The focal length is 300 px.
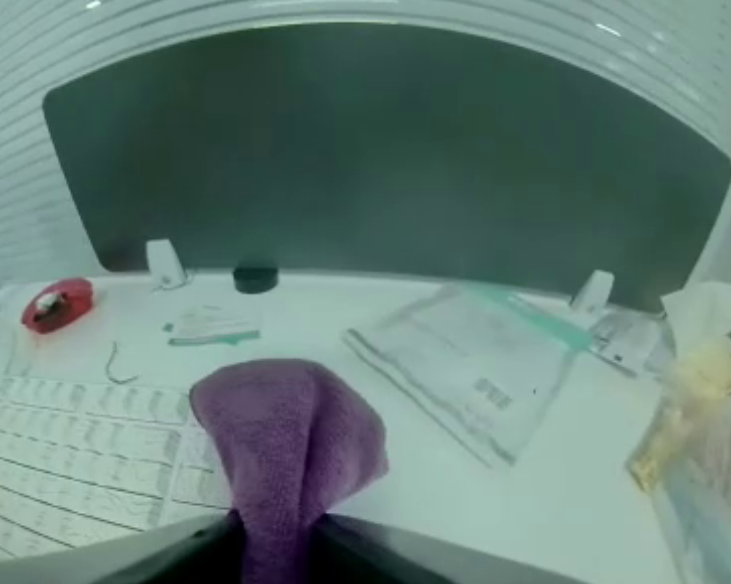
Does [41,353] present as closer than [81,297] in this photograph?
Yes

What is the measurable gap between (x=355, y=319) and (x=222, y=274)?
182 mm

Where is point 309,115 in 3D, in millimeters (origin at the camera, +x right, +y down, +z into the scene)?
(-43, -163, 270)

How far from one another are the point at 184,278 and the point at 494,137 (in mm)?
371

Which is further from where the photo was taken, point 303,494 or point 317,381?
point 317,381

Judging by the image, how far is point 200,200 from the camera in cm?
29.7

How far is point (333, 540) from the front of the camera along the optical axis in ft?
0.224

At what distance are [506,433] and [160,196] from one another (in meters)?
0.397

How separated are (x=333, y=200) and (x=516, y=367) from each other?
23.4 cm

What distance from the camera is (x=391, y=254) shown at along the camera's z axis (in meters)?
0.356

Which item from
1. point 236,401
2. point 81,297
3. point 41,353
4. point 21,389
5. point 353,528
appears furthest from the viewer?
point 81,297

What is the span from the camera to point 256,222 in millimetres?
320

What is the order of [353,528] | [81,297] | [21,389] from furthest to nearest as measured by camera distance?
[81,297]
[21,389]
[353,528]

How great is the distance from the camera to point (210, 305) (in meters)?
0.307

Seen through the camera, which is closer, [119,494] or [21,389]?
[119,494]

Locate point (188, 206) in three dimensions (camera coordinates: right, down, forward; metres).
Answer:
(-0.186, -0.103, 0.298)

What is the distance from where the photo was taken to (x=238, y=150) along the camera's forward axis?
0.276m

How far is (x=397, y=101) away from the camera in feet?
0.889

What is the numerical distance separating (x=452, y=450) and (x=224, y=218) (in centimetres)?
30.9

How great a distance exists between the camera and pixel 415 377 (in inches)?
9.65

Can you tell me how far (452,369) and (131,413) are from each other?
255mm

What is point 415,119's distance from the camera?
0.280 meters

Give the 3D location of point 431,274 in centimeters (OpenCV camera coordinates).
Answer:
(7.7, -2.1, 37.2)
